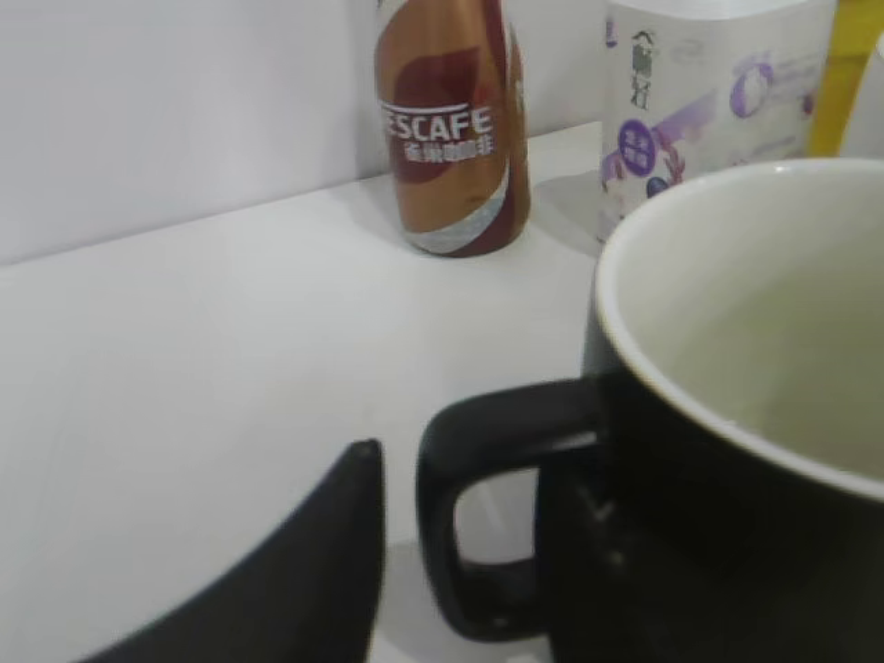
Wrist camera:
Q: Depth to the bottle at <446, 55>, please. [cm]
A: 23.3 cm.
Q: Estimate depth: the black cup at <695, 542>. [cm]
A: 8.5 cm.
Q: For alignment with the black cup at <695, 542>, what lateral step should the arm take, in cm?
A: Right by 2.9 cm.
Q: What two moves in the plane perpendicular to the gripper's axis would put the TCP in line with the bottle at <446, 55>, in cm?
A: Left by 0.2 cm and up by 7.3 cm.
